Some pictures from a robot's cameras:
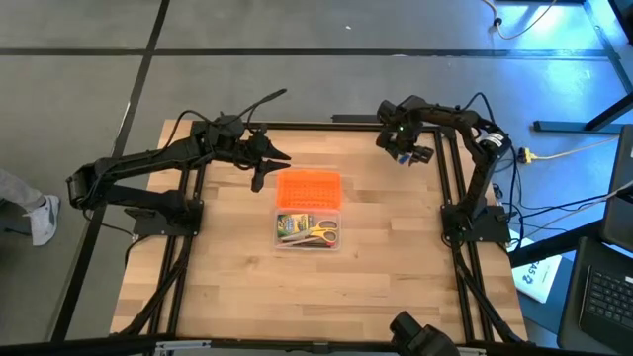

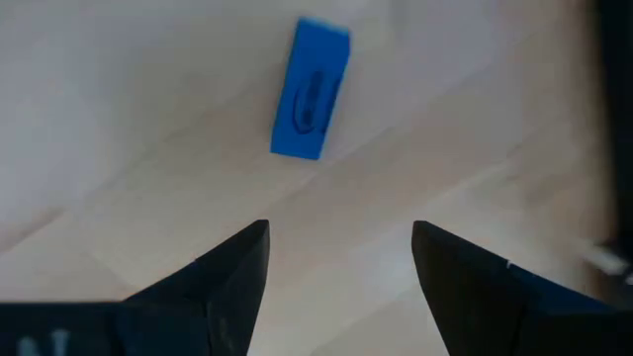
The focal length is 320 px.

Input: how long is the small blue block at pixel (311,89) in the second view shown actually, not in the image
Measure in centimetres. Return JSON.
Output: {"result_cm": 5.1}
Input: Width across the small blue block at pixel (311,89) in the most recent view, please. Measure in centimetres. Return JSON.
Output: {"result_cm": 2.1}
